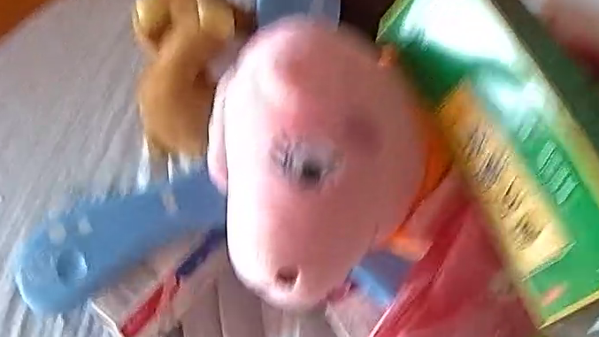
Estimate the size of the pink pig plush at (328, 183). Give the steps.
Real size ≈ 9.0 cm
Endpoints: (223, 78), (385, 240)
Size in the image = √((385 - 223)² + (240 - 78)²) = 229 px
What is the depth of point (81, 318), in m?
0.289
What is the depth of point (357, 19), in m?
0.390
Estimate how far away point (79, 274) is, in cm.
24.0
